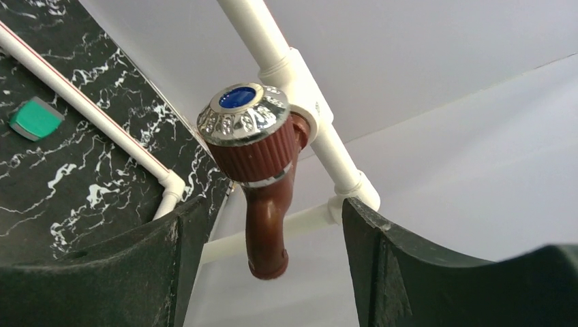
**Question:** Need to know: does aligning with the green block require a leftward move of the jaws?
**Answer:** yes

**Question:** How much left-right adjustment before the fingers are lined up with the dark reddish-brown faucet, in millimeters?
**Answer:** left by 5

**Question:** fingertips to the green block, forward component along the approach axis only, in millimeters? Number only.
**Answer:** 222

